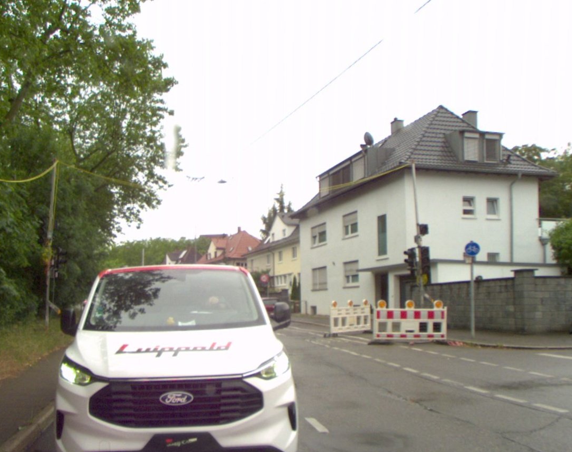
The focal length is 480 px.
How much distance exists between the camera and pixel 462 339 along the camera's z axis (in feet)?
52.3

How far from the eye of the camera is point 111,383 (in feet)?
10.4

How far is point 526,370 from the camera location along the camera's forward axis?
34.9 ft

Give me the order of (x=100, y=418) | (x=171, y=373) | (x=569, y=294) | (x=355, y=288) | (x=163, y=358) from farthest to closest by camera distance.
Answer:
1. (x=355, y=288)
2. (x=569, y=294)
3. (x=163, y=358)
4. (x=171, y=373)
5. (x=100, y=418)

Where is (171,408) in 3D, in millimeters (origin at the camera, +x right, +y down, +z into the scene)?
(-790, 1234, 3061)

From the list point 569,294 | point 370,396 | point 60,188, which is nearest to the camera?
point 370,396

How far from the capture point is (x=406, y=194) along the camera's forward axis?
85.1 feet

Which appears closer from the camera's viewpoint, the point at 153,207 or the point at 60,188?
the point at 60,188

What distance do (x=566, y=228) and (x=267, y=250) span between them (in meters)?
38.2

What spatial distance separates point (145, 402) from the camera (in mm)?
3080

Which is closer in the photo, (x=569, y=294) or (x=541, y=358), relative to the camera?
(x=541, y=358)

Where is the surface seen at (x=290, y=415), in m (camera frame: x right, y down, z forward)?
(0.02, 1.44, 3.57)

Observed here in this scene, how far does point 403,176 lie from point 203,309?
874 inches

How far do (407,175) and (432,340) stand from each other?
41.0 feet

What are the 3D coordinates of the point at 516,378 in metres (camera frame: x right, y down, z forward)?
(4.22, 2.92, 9.72)

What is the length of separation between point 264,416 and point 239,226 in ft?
249

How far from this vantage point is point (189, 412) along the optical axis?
327cm

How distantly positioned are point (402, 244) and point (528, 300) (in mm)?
10567

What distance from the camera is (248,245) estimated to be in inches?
2921

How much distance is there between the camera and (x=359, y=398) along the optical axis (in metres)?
7.89

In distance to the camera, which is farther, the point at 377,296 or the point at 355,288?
the point at 355,288

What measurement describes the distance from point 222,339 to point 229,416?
102cm

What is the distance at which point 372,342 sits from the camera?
645 inches
